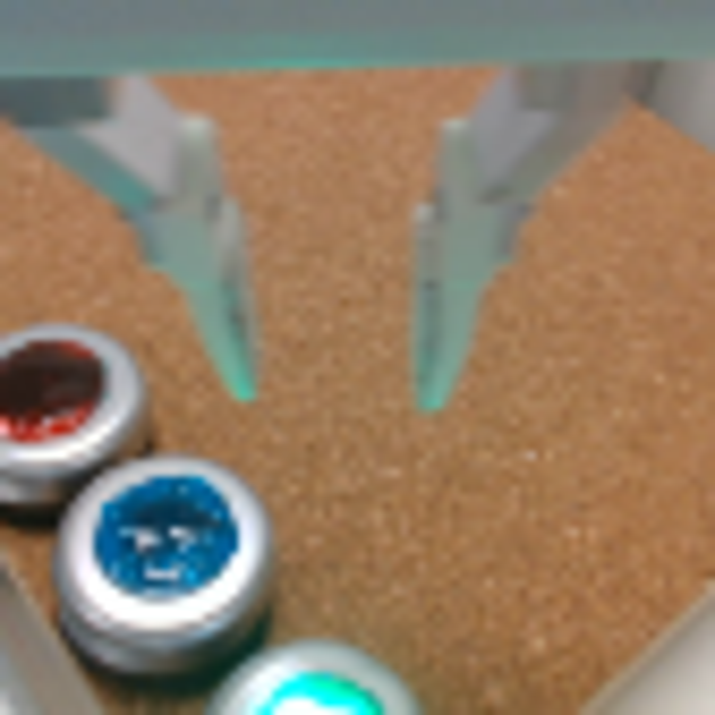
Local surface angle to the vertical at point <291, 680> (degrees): 79
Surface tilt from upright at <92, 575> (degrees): 82
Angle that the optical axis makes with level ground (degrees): 49
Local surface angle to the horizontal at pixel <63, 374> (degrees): 6
